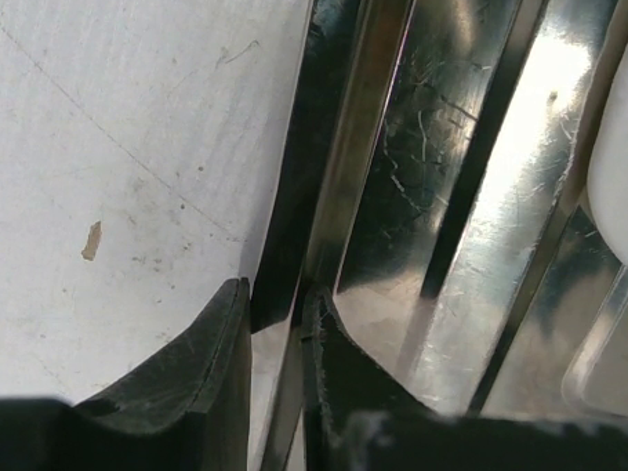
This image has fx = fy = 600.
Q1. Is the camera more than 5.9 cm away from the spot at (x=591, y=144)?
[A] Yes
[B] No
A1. A

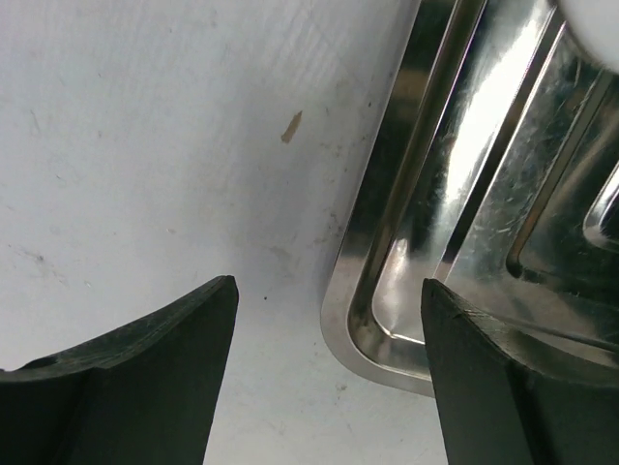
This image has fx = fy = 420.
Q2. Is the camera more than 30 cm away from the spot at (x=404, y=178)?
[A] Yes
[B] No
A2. B

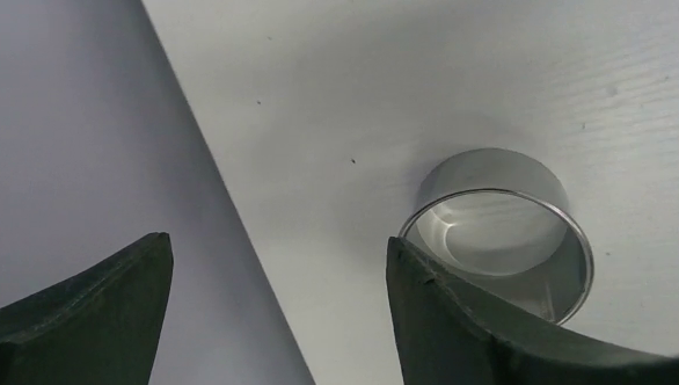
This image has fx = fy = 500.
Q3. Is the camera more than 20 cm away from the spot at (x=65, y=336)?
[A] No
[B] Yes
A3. A

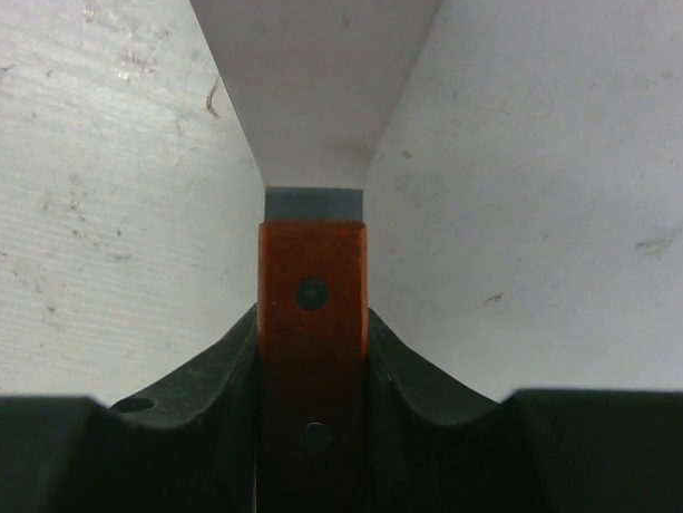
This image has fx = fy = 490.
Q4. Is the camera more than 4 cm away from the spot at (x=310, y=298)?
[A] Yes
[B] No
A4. A

